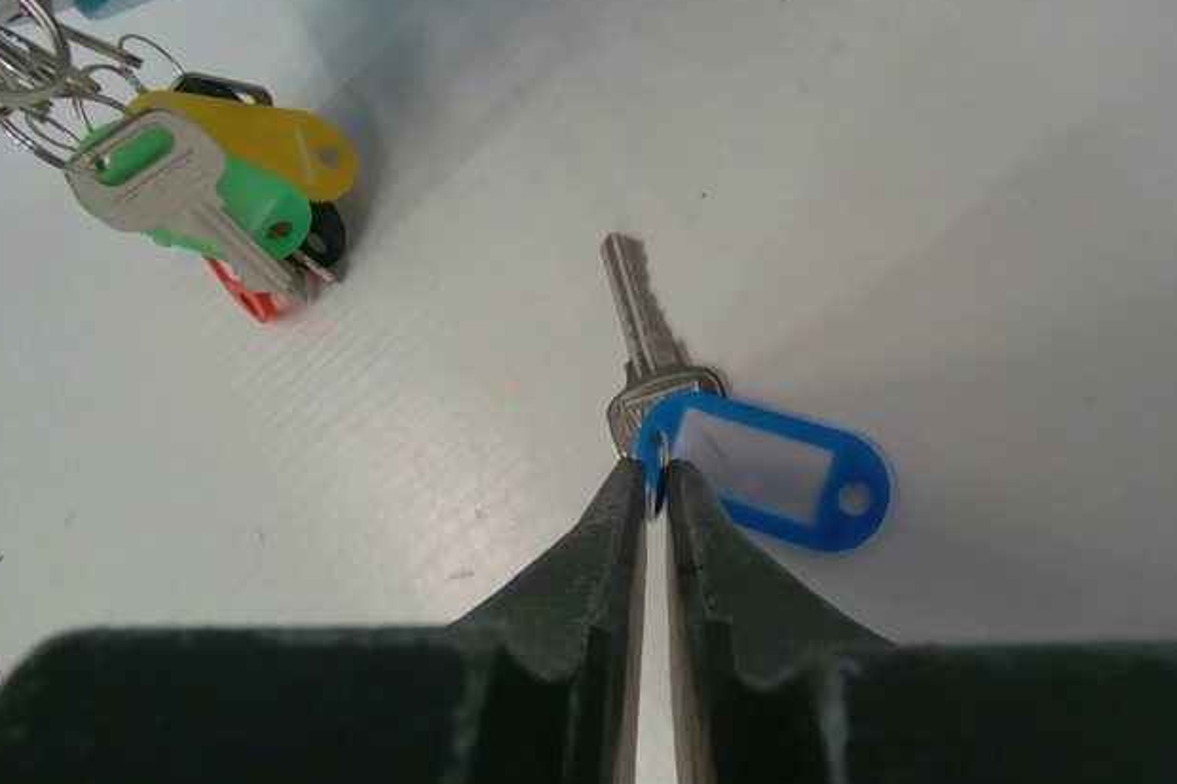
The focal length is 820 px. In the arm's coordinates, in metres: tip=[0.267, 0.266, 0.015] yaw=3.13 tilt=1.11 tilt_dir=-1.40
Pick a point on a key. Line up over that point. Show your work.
Key: at (659, 373)
Where the gripper would land: (679, 481)
Offset right in the picture ≈ -0.003 m
Offset up in the picture ≈ 0.022 m
Picture right, in the arm's axes = (cos(yaw), sin(yaw)) = (cos(3.13), sin(3.13)) = (-1.000, 0.012)
Picture up, in the arm's axes = (-sin(yaw), cos(yaw)) = (-0.012, -1.000)
Move = offset right × picture right + offset up × picture up = -0.003 × (-1.000, 0.012) + 0.022 × (-0.012, -1.000) = (0.003, -0.022) m
New position = tip + move = (0.267, 0.266) + (0.003, -0.022) = (0.270, 0.244) m
Length of the move = √(0.003² + (-0.022)²) = 0.022 m
Lined up before moving (within 0.02 m)? 0.022 ≥ 0.02, so no
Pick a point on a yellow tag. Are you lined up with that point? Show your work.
Yellow tag: at (280, 139)
Where the gripper would land: (679, 481)
Offset right in the picture ≈ -0.082 m
Offset up in the picture ≈ 0.074 m
Picture right, in the arm's axes = (cos(yaw), sin(yaw)) = (cos(3.13), sin(3.13)) = (-1.000, 0.012)
Picture up, in the arm's axes = (-sin(yaw), cos(yaw)) = (-0.012, -1.000)
Move = offset right × picture right + offset up × picture up = -0.082 × (-1.000, 0.012) + 0.074 × (-0.012, -1.000) = (0.081, -0.075) m
New position = tip + move = (0.267, 0.266) + (0.081, -0.075) = (0.348, 0.191) m
Length of the move = √(0.081² + (-0.075)²) = 0.110 m
Lined up (within 0.02 m)? 0.110 ≥ 0.02, so no
